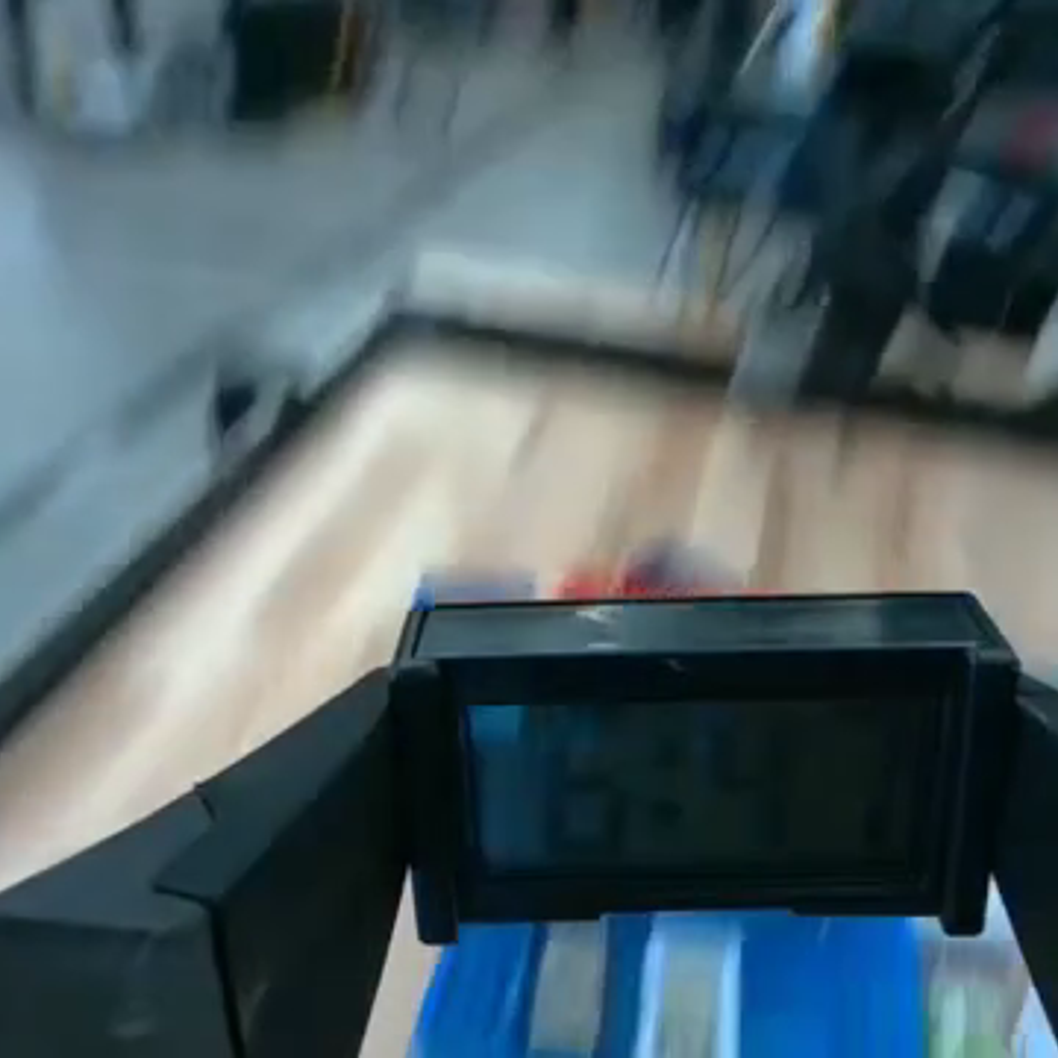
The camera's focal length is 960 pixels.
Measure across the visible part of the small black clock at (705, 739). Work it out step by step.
Real span ~ 3.3 cm
Endpoints: (701, 599), (710, 910)
Apparent span = sqrt((710 - 701)**2 + (910 - 599)**2) = 311 px
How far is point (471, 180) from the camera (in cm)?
383.6
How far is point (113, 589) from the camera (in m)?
0.499
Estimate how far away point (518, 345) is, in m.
0.783
